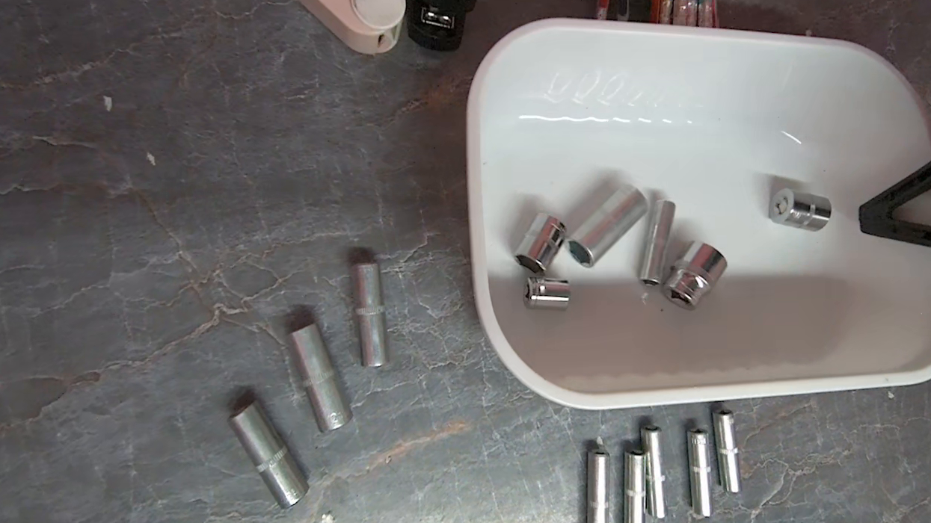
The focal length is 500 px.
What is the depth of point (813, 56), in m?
0.28
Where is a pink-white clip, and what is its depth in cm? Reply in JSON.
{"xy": [360, 4], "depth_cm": 24.1}
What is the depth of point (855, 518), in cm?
34.7
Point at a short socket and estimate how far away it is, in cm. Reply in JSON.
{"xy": [544, 238], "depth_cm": 27.6}
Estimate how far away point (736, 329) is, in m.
0.31
